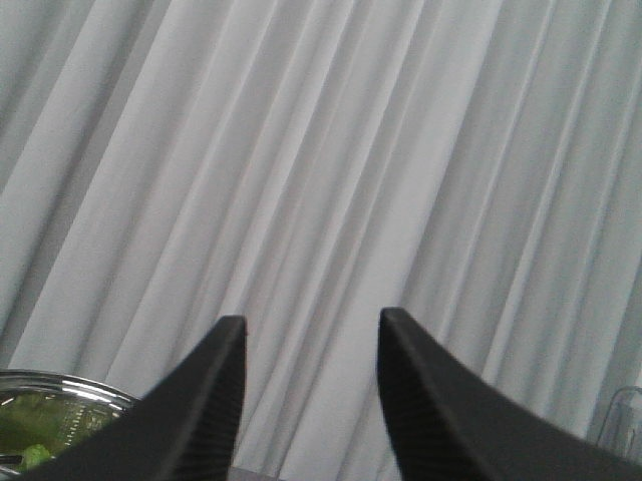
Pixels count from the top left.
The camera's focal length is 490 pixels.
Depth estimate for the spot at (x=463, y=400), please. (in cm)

~7.8 cm

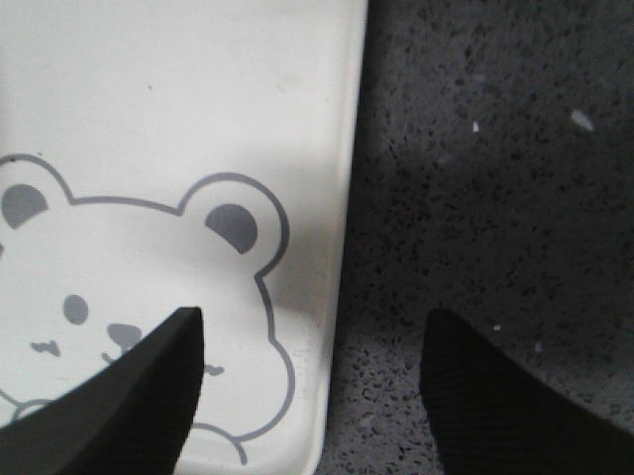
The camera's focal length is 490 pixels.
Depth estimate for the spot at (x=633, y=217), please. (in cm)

~14.4 cm

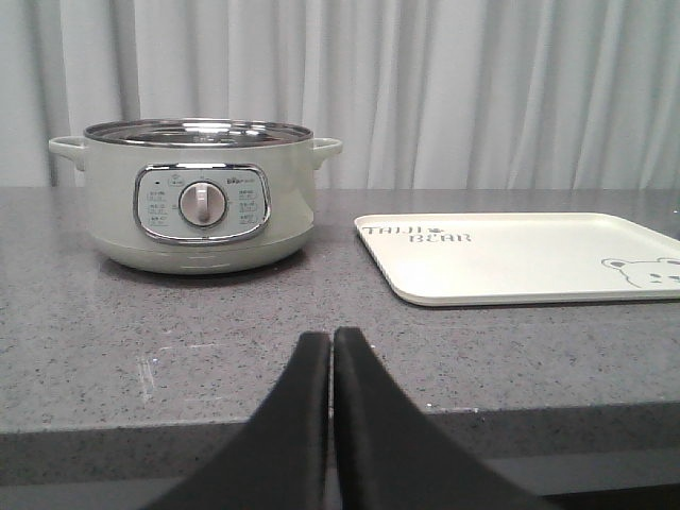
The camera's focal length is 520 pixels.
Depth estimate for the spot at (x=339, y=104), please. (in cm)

~92.0 cm

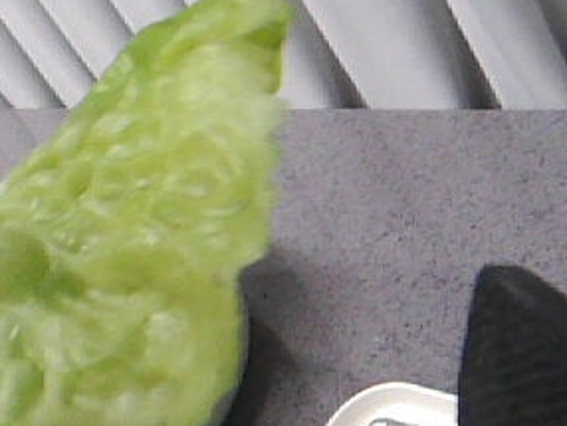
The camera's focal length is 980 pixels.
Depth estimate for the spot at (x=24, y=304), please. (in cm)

~14.7 cm

